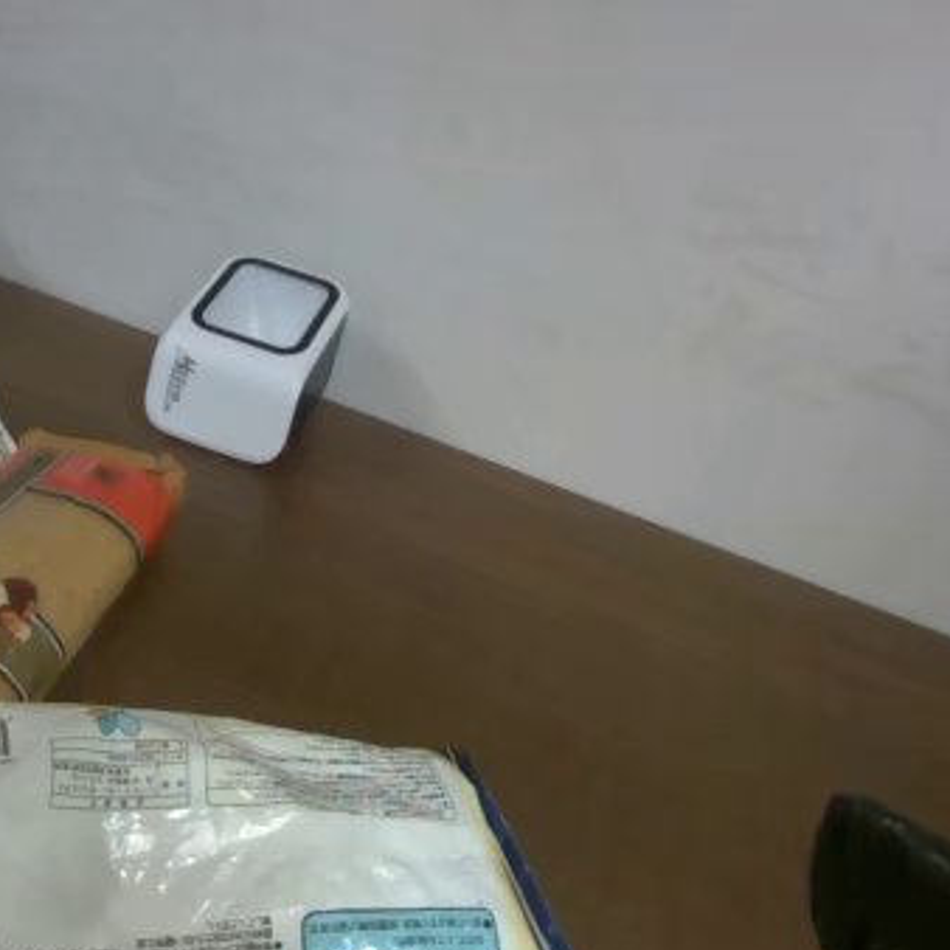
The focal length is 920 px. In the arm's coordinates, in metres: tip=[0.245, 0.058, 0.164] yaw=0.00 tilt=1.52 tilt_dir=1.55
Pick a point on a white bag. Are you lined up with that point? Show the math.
White bag: at (122, 847)
Where the gripper would land, going straight down: below the image
Offset right in the image ~ -0.034 m
Offset up in the image ~ 0.111 m
Image right, in the arm's axes = (cos(yaw), sin(yaw)) = (cos(0.00), sin(0.00)) = (1.000, 0.000)
Image up, in the arm's axes = (-sin(yaw), cos(yaw)) = (0.000, 1.000)
Move = offset right * image right + offset up * image up = -0.034 * (1.000, 0.000) + 0.111 * (0.000, 1.000) = (-0.034, 0.111) m
New position = tip + move = (0.245, 0.058) + (-0.034, 0.111) = (0.211, 0.169) m
Distance to move = sqrt((-0.034)**2 + 0.111**2) = 0.116 m
Lined up (within 0.02 m)? 0.116 >= 0.02, so no
